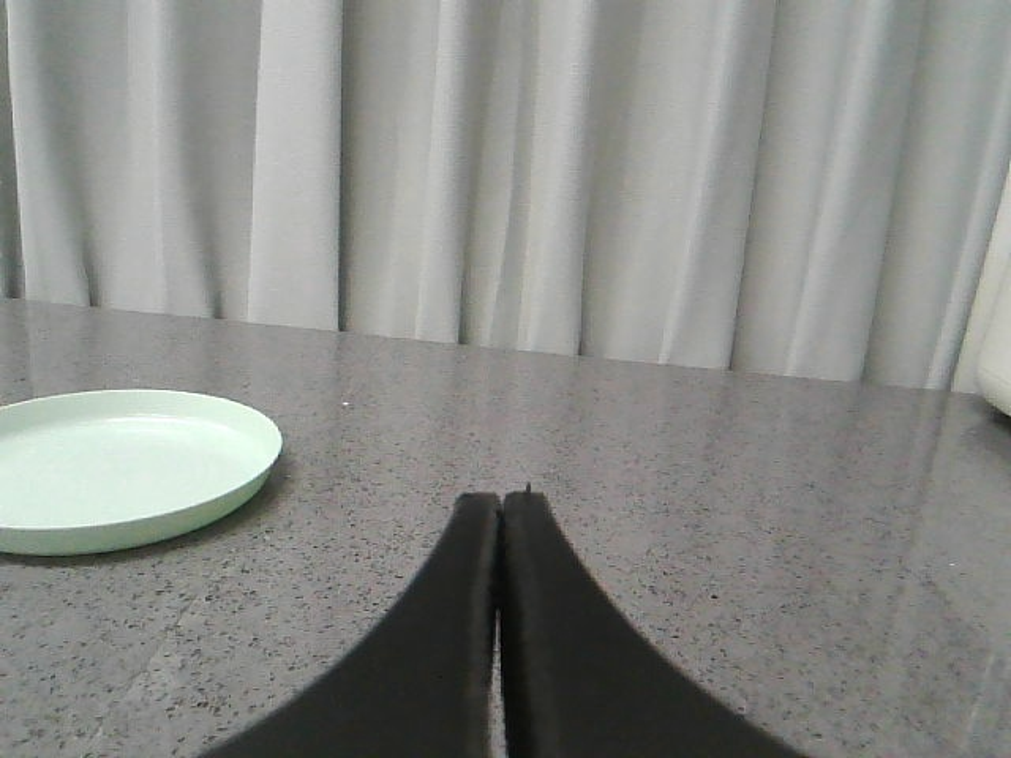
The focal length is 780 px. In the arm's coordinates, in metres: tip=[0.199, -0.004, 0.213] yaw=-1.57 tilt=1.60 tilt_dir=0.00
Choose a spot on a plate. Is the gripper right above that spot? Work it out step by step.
Plate: pixel (111, 469)
Where the gripper would land: (504, 540)
Offset right in the image ~ -0.198 m
Offset up in the image ~ 0.292 m
Image right, in the arm's axes = (cos(yaw), sin(yaw)) = (cos(-1.57), sin(-1.57)) = (0.001, -1.000)
Image up, in the arm's axes = (-sin(yaw), cos(yaw)) = (1.000, 0.001)
Move = offset right * image right + offset up * image up = -0.198 * (0.001, -1.000) + 0.292 * (1.000, 0.001) = (0.292, 0.198) m
Goal = tip + move = (0.199, -0.004) + (0.292, 0.198) = (0.491, 0.194) m
Distance to move = sqrt(0.292**2 + 0.198**2) = 0.353 m
Lined up (within 0.02 m)? 0.353 >= 0.02, so no
